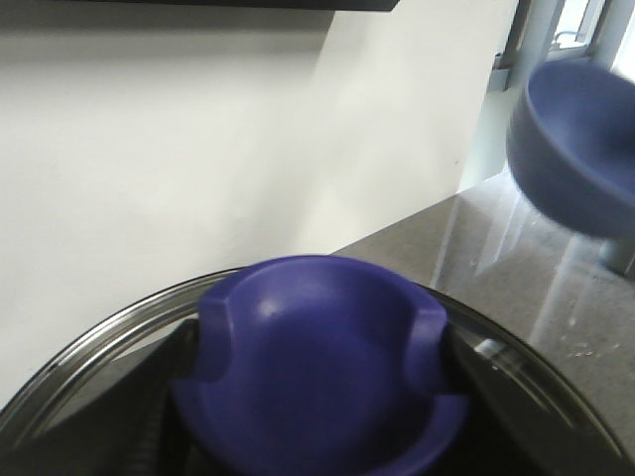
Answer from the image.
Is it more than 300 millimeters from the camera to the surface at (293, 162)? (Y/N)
Y

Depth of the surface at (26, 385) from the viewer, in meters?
0.181 meters

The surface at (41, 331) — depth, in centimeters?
37.6 centimeters

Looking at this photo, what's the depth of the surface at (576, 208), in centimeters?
32.6 centimeters

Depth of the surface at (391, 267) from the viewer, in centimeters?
61.1 centimeters

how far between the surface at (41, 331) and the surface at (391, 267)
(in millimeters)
384 millimeters

